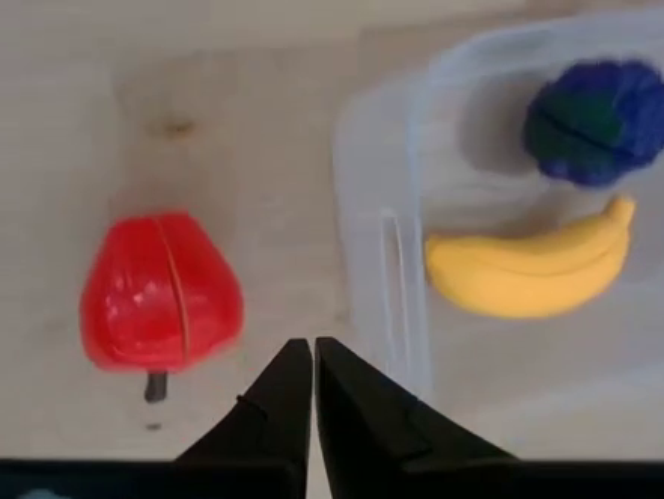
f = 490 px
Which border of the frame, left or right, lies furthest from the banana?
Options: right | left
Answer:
left
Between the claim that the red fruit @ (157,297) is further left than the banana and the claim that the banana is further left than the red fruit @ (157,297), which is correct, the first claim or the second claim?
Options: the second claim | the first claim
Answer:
the first claim
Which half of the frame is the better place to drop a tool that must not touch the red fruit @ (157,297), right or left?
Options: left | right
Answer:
right
